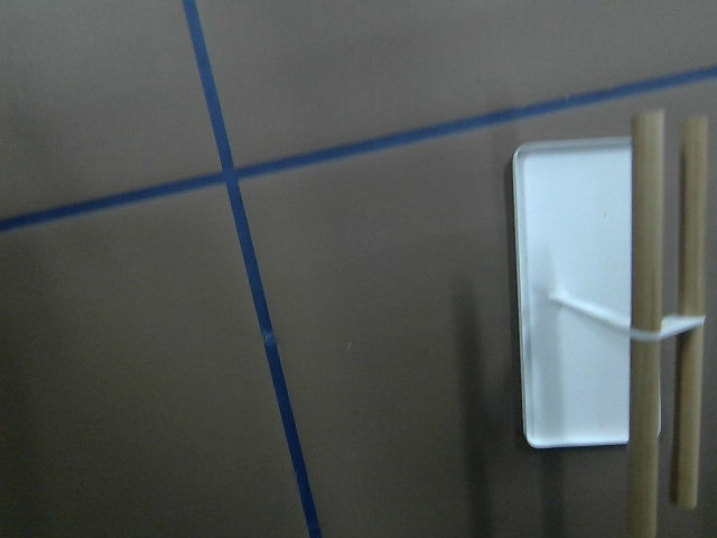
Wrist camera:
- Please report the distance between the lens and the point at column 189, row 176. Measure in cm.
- about 41.1 centimeters
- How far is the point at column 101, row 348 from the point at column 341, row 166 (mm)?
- about 244 millimeters
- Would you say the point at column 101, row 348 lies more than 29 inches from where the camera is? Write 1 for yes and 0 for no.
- 0
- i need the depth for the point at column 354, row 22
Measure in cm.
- about 39.9 centimeters
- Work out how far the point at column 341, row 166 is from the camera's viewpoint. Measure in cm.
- about 40.8 centimeters
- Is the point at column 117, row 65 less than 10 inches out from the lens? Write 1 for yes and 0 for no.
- 0
